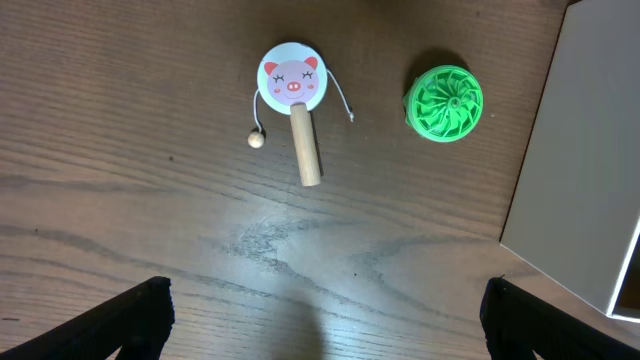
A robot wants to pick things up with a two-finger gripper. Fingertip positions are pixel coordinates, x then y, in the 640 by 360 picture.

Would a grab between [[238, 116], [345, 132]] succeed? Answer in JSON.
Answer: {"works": true}

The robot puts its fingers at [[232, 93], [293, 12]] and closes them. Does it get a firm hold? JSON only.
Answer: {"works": false, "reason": "slips"}

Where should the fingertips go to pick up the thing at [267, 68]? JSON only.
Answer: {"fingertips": [[263, 116], [338, 69]]}

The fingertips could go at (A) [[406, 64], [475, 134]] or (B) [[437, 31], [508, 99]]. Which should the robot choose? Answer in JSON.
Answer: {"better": "A", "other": "slips"}

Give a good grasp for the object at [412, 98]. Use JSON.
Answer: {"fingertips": [[432, 54], [438, 154]]}

